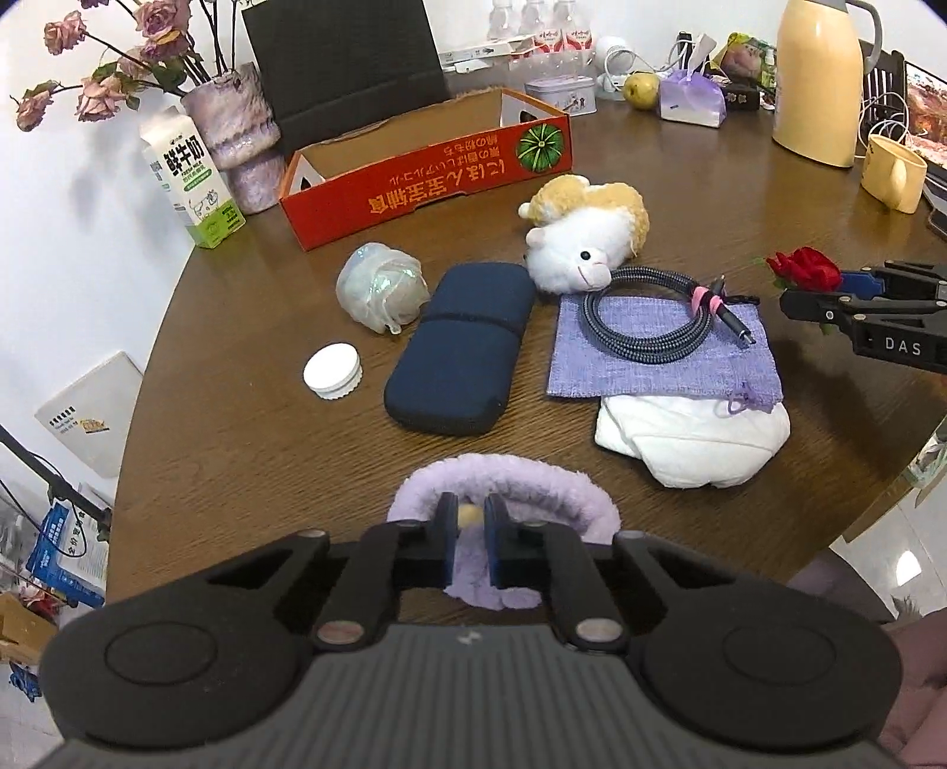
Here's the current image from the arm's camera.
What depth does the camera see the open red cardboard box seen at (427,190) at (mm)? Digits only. 448
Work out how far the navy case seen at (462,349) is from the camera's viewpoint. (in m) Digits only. 0.26
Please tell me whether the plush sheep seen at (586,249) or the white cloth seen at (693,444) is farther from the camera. plush sheep
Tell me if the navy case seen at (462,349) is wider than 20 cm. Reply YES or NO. NO.
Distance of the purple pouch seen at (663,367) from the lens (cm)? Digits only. 25
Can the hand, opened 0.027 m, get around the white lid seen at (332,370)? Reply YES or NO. NO.
